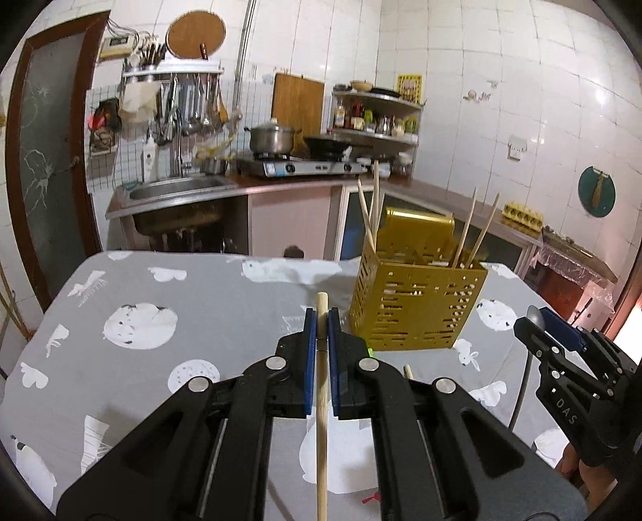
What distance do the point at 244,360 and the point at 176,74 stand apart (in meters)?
1.429

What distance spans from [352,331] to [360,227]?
1.394m

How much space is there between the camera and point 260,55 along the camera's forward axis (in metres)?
1.183

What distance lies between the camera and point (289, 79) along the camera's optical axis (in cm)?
138.8

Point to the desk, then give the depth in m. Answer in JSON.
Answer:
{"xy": [193, 289], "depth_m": 0.357}

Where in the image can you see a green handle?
[368, 353]

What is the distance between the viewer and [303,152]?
1587mm

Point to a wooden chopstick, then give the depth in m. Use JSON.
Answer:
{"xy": [321, 401], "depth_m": 0.101}

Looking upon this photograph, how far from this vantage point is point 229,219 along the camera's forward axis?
3.728ft

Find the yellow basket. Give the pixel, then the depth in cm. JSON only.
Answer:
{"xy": [417, 309], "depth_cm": 27.1}

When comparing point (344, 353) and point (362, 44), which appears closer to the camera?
point (344, 353)

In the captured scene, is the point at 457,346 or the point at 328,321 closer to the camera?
the point at 328,321

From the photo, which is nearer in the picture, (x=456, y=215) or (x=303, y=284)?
(x=303, y=284)

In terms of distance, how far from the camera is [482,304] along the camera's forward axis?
0.402 metres

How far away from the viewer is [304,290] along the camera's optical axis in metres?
0.394

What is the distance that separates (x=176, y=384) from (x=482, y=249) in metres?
1.448

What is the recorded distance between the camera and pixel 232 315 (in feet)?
1.061

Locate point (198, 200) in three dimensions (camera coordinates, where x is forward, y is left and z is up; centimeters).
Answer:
(86.0, 47.3, 21.4)

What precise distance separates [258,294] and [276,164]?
90.1 centimetres

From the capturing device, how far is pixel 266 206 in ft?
3.752

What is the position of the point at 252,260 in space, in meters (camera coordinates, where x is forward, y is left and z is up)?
(0.446, 0.125, -0.009)
